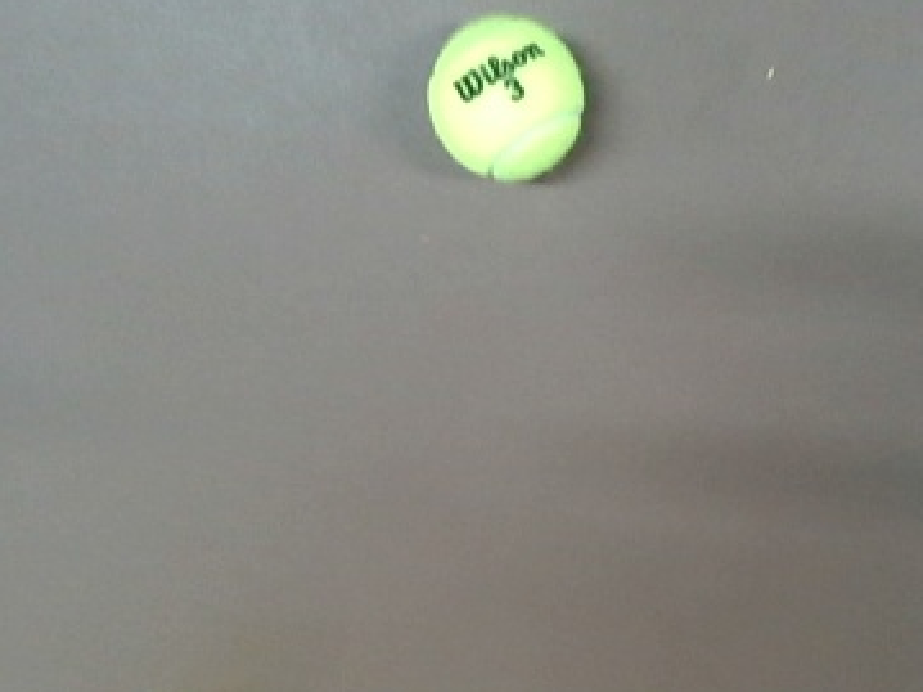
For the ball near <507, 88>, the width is 7 centimeters.
